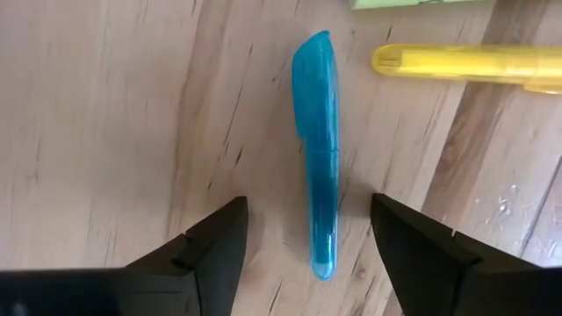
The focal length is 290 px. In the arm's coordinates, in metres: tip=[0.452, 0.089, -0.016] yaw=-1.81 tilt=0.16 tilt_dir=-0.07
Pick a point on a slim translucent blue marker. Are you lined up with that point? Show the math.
Slim translucent blue marker: at (318, 150)
Going straight down, the gripper lands at: (314, 208)
Gap right in the picture: about -0.001 m
Gap up in the picture: about 0.024 m
Picture right, in the arm's axes = (cos(yaw), sin(yaw)) = (cos(-1.81), sin(-1.81)) = (-0.237, -0.972)
Picture up, in the arm's axes = (-sin(yaw), cos(yaw)) = (0.972, -0.237)
Move = gap right * picture right + gap up * picture up = -0.001 * (-0.237, -0.972) + 0.024 * (0.972, -0.237) = (0.024, -0.005) m
Target = tip + move = (0.452, 0.089) + (0.024, -0.005) = (0.476, 0.084) m
Length of the move = sqrt(0.024^2 + (-0.005)^2) = 0.025 m
Lined up (within 0.02 m)? 0.025 >= 0.02, so no
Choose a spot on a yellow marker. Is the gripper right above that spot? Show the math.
Yellow marker: at (464, 64)
Going straight down, the gripper lands at: (314, 208)
Gap right in the picture: about 0.043 m
Gap up in the picture: about 0.051 m
Picture right, in the arm's axes = (cos(yaw), sin(yaw)) = (cos(-1.81), sin(-1.81)) = (-0.237, -0.972)
Picture up, in the arm's axes = (-sin(yaw), cos(yaw)) = (0.972, -0.237)
Move = gap right * picture right + gap up * picture up = 0.043 * (-0.237, -0.972) + 0.051 * (0.972, -0.237) = (0.039, -0.054) m
Target = tip + move = (0.452, 0.089) + (0.039, -0.054) = (0.491, 0.035) m
Length of the move = sqrt(0.039^2 + (-0.054)^2) = 0.067 m
Lined up (within 0.02 m)? 0.067 >= 0.02, so no
